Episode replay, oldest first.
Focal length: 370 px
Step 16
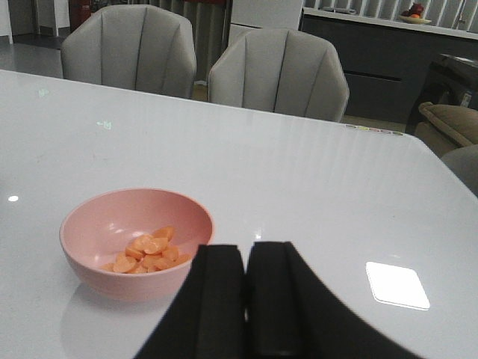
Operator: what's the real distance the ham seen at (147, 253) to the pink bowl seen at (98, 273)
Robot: 91 millimetres
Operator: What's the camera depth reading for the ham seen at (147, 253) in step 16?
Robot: 367 millimetres
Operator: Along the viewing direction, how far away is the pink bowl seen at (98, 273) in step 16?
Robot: 277 millimetres
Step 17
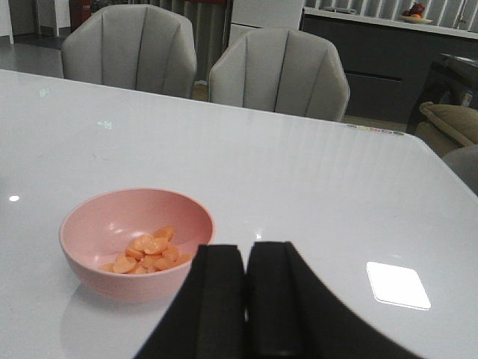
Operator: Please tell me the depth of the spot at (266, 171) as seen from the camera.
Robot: 610 millimetres
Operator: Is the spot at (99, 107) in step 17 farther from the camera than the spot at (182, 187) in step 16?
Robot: yes
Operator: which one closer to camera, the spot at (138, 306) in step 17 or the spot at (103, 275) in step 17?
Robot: the spot at (103, 275) in step 17
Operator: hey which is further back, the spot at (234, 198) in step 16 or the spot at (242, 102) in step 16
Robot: the spot at (242, 102) in step 16
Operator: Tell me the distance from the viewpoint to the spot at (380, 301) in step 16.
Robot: 376 millimetres
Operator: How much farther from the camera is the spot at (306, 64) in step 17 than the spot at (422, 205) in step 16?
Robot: 694 millimetres
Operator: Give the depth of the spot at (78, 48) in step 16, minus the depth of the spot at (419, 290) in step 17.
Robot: 893 millimetres
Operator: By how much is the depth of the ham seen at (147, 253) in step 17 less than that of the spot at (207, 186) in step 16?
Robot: 176 millimetres
